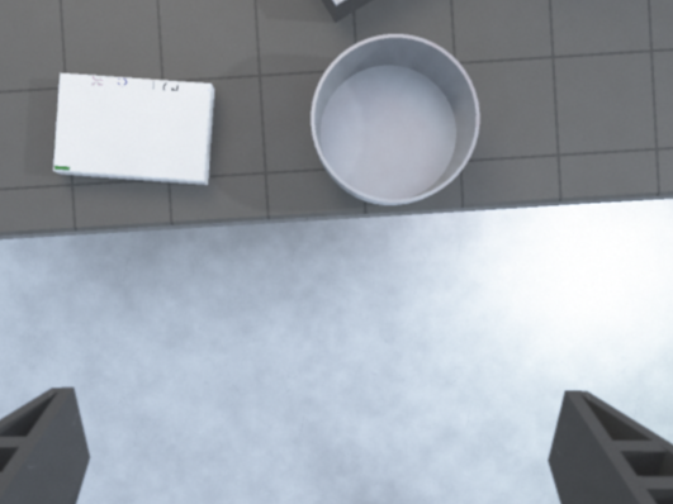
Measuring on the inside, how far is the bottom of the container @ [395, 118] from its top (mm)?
approx. 34 mm

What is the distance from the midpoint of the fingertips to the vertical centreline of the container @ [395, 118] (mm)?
approx. 101 mm

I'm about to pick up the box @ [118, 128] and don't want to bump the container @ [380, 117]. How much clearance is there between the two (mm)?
approx. 54 mm

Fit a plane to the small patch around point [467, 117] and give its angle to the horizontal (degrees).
approx. 86°

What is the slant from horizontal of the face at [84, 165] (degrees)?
approx. 2°

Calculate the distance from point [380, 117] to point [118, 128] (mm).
approx. 134 mm

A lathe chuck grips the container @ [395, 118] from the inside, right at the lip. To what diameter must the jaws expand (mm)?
approx. 76 mm

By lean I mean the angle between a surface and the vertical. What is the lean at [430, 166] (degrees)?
approx. 90°

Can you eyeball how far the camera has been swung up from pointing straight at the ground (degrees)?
approx. 2°

